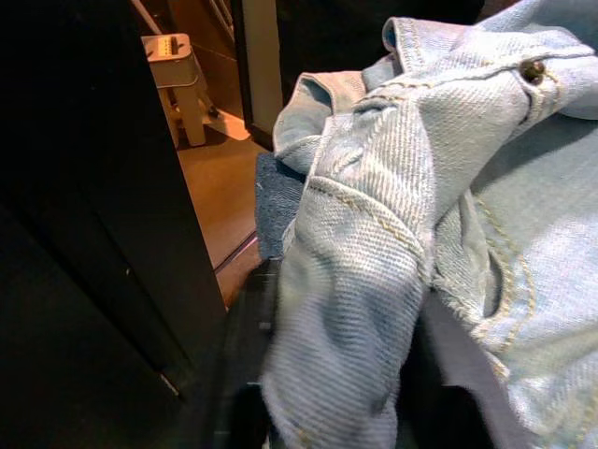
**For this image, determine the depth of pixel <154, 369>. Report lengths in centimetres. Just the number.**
48.0

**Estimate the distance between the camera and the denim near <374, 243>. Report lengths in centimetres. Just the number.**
6.8

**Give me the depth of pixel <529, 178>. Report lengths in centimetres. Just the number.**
12.1

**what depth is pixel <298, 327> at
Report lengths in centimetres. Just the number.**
6.7

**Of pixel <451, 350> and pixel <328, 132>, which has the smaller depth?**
pixel <451, 350>

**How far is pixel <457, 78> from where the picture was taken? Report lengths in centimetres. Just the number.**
8.9

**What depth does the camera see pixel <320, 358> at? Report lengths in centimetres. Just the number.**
6.2

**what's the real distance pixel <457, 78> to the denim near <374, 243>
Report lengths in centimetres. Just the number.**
5.0

